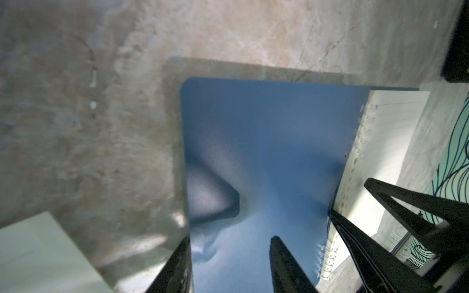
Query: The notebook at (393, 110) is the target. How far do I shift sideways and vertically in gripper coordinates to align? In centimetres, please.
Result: right: 16.8 centimetres, up: 4.5 centimetres
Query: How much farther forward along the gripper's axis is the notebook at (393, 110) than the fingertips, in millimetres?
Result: 107 millimetres
